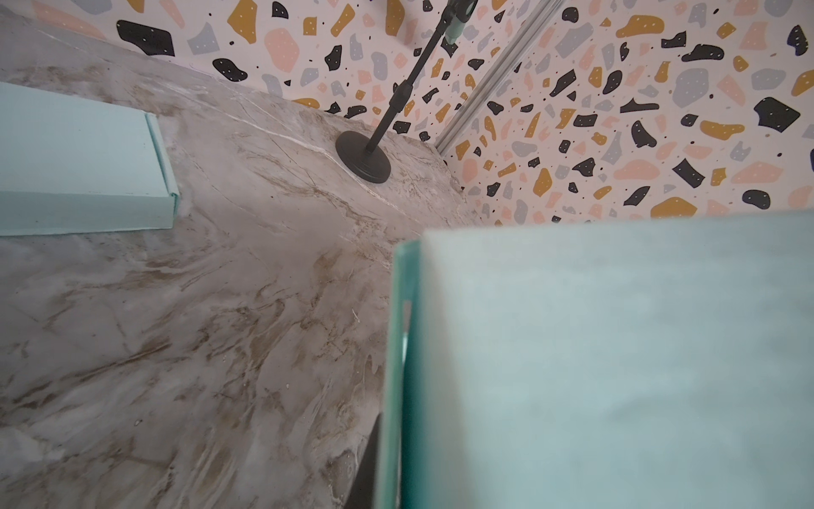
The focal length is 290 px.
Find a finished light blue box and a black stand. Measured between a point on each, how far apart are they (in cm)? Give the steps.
Finished light blue box: pixel (86, 170), depth ≈ 22.4 cm
Black stand: pixel (360, 152), depth ≈ 52.7 cm
Gap across the image ≈ 21.1 cm
Depth gap = 52.7 − 22.4 = 30.3 cm
Distance = √(gap across the image² + depth gap²) = √(21.1² + 30.3²) = 36.9 cm
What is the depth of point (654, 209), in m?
0.590
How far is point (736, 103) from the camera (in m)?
0.507
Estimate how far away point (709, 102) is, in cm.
52.8
